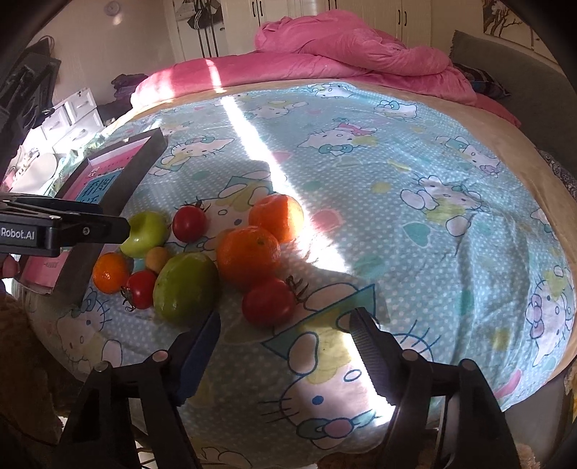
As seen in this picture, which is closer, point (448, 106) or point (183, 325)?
point (183, 325)

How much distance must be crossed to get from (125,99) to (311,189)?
1939 mm

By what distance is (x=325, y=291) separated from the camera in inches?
5.24

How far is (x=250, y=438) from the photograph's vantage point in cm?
9.6

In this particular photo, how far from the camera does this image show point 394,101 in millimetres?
351

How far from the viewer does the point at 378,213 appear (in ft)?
0.55

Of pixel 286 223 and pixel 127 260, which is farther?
pixel 127 260

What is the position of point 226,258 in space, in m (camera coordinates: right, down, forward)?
(-0.036, 0.004, 0.132)

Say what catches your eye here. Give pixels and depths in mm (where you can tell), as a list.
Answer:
- orange (248,257): 128 mm
- pink quilt (353,51)
- red tomato (268,302): 117 mm
- green fruit (186,287): 119 mm

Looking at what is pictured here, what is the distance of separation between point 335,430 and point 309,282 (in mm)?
96

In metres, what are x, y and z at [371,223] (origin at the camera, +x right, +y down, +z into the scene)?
(0.067, -0.022, 0.162)

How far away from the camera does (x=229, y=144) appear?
0.903ft

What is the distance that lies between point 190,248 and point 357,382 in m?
0.16

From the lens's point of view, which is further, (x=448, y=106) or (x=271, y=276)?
(x=448, y=106)

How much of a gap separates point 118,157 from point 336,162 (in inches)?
15.12

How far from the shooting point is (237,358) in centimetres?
11.7

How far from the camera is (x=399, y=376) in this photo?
6.2cm

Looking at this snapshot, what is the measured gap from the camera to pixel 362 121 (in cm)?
29.3
